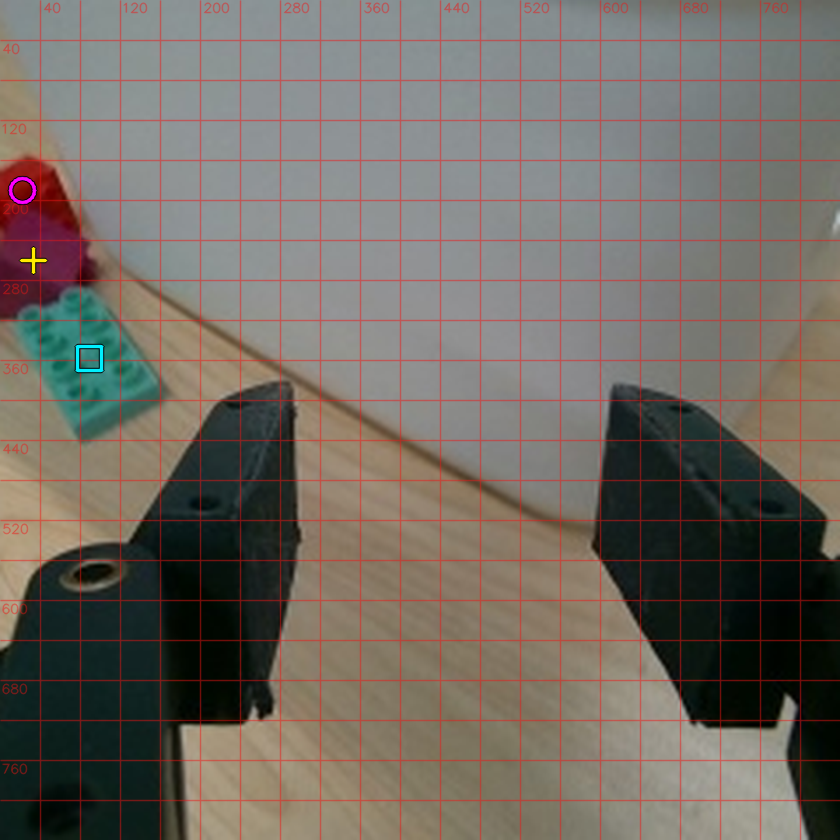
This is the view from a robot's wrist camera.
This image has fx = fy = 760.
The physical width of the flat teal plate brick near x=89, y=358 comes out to 1.2 in.
